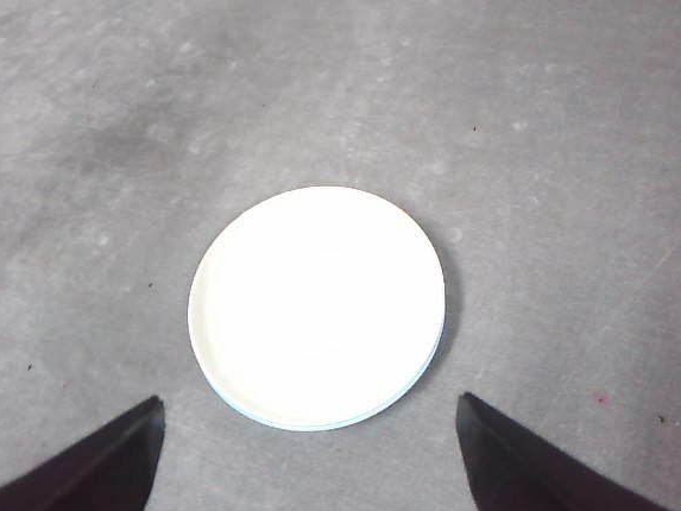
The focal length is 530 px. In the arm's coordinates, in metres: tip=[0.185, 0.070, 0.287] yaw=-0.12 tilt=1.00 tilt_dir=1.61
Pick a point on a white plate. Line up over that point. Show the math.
White plate: at (315, 304)
Going straight down, the gripper lands: below the image
Error right in the image ≈ -0.055 m
Error up in the image ≈ 0.194 m
Image right, in the arm's axes = (cos(yaw), sin(yaw)) = (cos(-0.12), sin(-0.12)) = (0.993, -0.120)
Image up, in the arm's axes = (-sin(yaw), cos(yaw)) = (0.120, 0.993)
Move = error right × image right + error up × image up = -0.055 × (0.993, -0.120) + 0.194 × (0.120, 0.993) = (-0.031, 0.199) m
Target = tip + move = (0.185, 0.070) + (-0.031, 0.199) = (0.154, 0.269) m
Length of the move = √((-0.031)² + 0.199²) = 0.201 m
Already lined up (within 0.02 m)? 0.201 ≥ 0.02, so no
